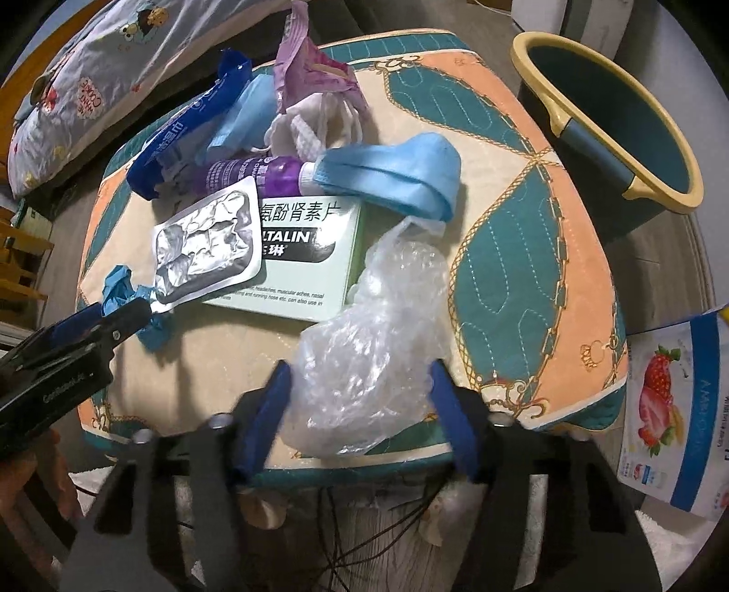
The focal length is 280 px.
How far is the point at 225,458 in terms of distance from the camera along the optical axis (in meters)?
0.059

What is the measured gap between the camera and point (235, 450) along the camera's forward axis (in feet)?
0.211

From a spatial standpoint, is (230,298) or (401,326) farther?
(230,298)

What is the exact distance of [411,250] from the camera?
0.125m

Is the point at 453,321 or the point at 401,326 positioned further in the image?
the point at 453,321

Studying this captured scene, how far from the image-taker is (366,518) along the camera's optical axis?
31.3 cm

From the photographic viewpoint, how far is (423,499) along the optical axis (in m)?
0.292

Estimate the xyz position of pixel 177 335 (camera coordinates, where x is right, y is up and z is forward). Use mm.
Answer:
(-130, -27, 168)

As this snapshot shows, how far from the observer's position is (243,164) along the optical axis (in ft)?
0.517

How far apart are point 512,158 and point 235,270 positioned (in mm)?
194

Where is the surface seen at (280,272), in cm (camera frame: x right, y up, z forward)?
(-4.2, 1.4, 14.2)

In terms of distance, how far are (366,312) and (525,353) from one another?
0.303 feet

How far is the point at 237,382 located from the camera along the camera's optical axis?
5.98 inches

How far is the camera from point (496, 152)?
16.0 cm

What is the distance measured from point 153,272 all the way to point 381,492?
36.2cm

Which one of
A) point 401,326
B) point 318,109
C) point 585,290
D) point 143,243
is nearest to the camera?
point 401,326

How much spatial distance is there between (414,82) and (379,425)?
0.257 metres

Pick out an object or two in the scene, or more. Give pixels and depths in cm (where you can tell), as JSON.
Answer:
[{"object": "purple wrapper", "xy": [310, 73], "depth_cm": 10.4}, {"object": "blue face mask", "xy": [396, 176], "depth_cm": 13.0}, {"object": "printed duvet", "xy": [100, 78]}, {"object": "purple tube", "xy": [244, 171], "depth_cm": 15.6}, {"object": "strawberry-print bag", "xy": [669, 410]}, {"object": "green medicine box", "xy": [301, 255], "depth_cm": 14.3}]
